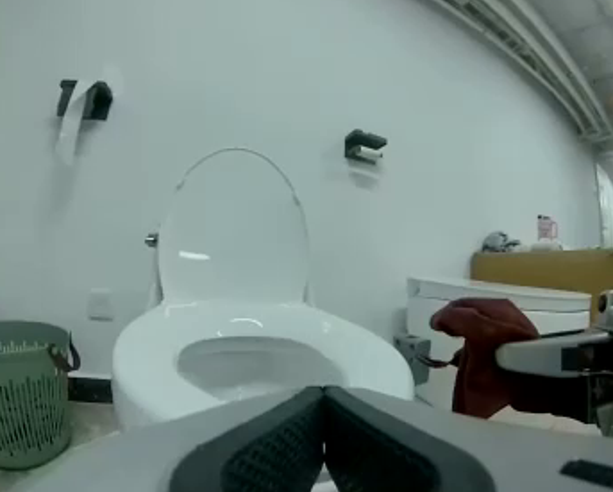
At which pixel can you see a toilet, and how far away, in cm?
(256,347), 49 centimeters
